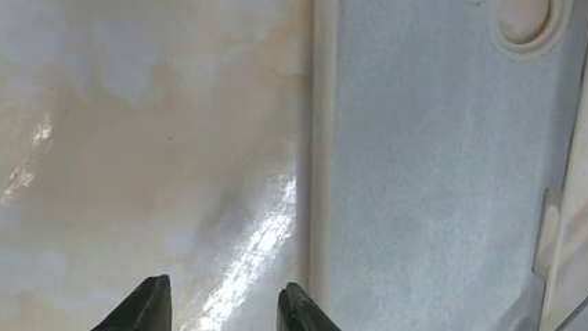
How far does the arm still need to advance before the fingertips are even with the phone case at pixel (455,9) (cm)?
6.5cm.
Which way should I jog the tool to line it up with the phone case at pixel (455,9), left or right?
Right.
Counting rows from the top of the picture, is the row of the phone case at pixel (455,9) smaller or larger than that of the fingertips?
Smaller.
